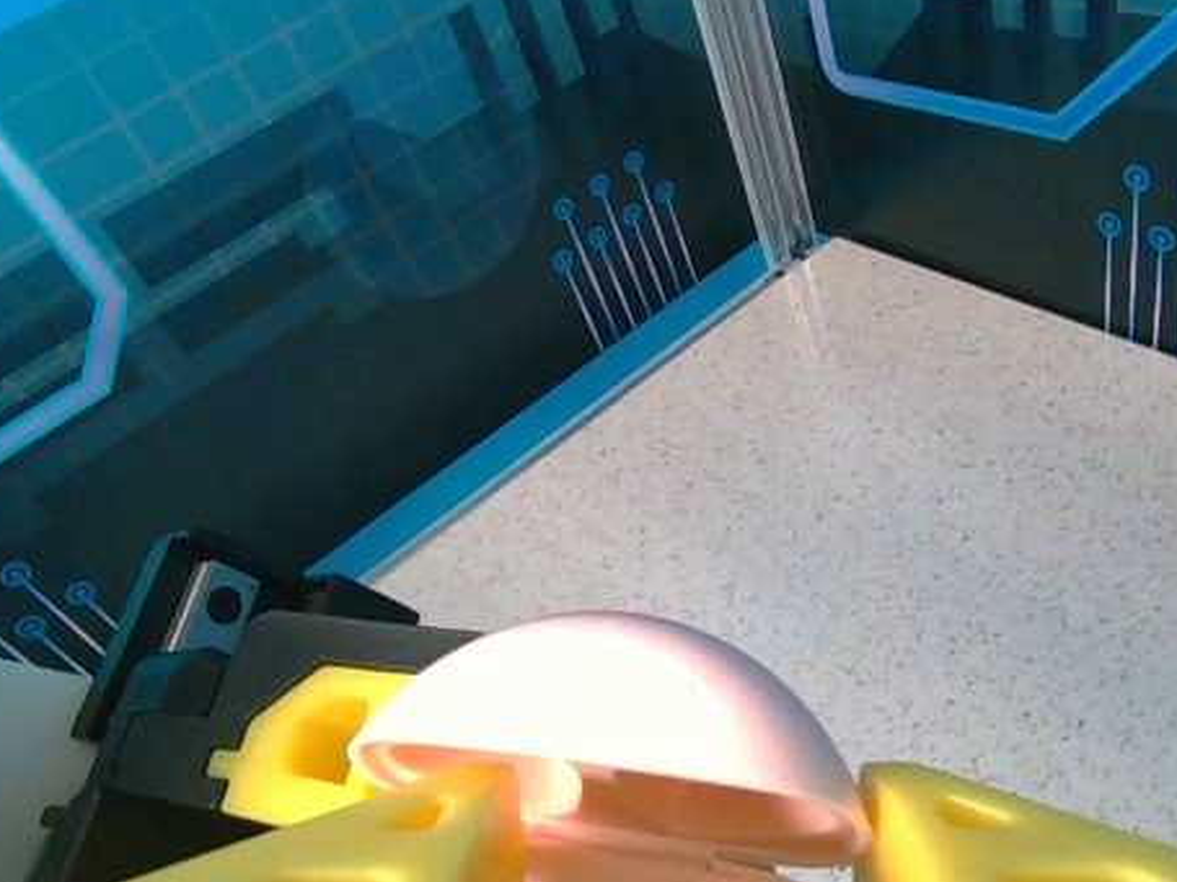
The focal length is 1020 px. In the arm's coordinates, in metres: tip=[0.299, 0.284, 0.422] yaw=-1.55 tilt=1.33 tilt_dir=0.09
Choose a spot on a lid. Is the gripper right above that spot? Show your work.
Lid: at (645, 735)
Going straight down, the gripper lands at: (683, 813)
Gap right in the image ≈ 0.000 m
Gap up in the image ≈ 0.000 m
Image right, in the arm's axes = (cos(yaw), sin(yaw)) = (cos(-1.55), sin(-1.55)) = (0.021, -1.000)
Image up, in the arm's axes = (-sin(yaw), cos(yaw)) = (1.000, 0.021)
Move = gap right × image right + gap up × image up = 0.000 × (0.021, -1.000) + 0.000 × (1.000, 0.021) = (0.000, 0.000) m
New position = tip + move = (0.299, 0.284) + (0.000, 0.000) = (0.299, 0.284) m
Distance to move = √(0.000² + 0.000²) = 0.000 m
Lined up (within 0.02 m)? 0.000 < 0.02, so yes
